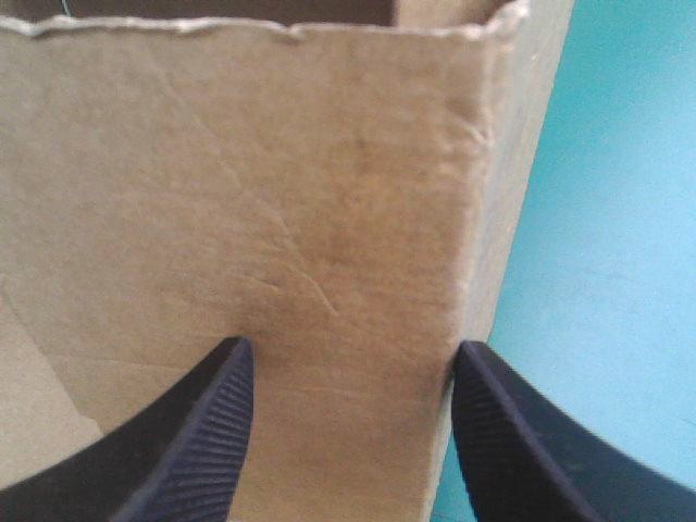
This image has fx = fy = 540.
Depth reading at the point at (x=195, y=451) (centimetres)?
8.3 cm.
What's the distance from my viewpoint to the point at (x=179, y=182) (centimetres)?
10.1 cm.
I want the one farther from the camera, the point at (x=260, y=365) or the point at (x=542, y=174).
The point at (x=542, y=174).
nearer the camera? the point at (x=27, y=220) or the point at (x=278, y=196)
The point at (x=278, y=196).
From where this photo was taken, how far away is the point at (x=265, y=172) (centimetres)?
9.4 cm.
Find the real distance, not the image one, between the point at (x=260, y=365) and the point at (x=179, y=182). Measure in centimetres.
5.2 cm.
